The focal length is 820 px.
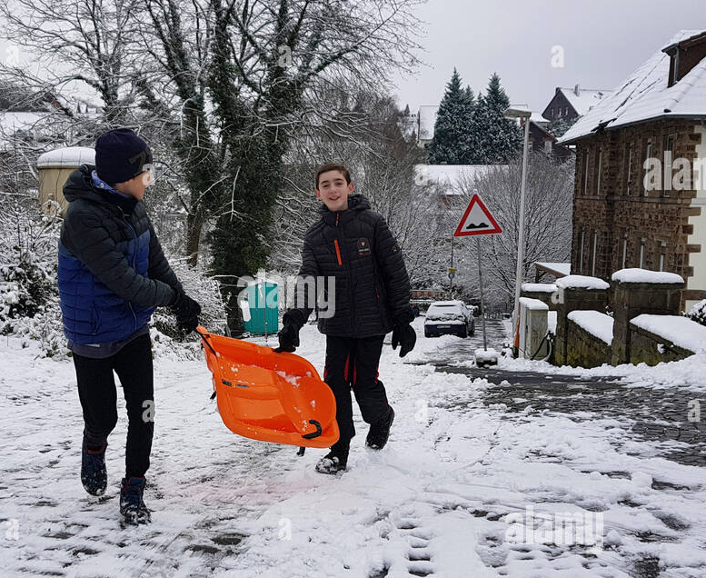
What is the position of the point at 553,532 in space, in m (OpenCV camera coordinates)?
(0.98, 1.19, 4.02)

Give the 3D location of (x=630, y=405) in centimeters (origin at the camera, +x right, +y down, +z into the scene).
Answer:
(231, 98, 700)

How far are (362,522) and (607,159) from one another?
98.0 feet

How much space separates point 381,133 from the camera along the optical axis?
28481 mm

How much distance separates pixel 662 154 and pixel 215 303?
15.5 m

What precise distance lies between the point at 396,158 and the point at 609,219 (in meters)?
27.5

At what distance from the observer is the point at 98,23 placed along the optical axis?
86.7 feet

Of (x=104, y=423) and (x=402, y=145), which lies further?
(x=402, y=145)

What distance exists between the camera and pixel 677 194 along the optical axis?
24817 millimetres

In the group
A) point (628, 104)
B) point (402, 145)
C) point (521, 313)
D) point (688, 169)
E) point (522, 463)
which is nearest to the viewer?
point (522, 463)

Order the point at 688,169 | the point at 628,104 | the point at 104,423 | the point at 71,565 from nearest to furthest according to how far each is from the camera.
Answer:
the point at 71,565 → the point at 104,423 → the point at 688,169 → the point at 628,104

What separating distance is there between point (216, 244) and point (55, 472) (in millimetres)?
20152

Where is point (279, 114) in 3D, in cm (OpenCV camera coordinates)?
(-227, -533, 2520)

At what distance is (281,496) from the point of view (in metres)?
4.62

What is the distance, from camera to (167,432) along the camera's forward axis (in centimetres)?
636

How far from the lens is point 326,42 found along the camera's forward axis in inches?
1016

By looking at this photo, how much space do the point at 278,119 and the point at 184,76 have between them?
10.2 feet

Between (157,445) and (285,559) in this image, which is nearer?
(285,559)

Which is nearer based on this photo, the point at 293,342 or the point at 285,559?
the point at 285,559

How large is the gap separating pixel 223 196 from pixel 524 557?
71.1 feet

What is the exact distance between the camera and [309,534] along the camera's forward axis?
3.97 metres

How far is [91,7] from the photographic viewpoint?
2625 centimetres

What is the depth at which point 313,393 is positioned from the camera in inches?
185
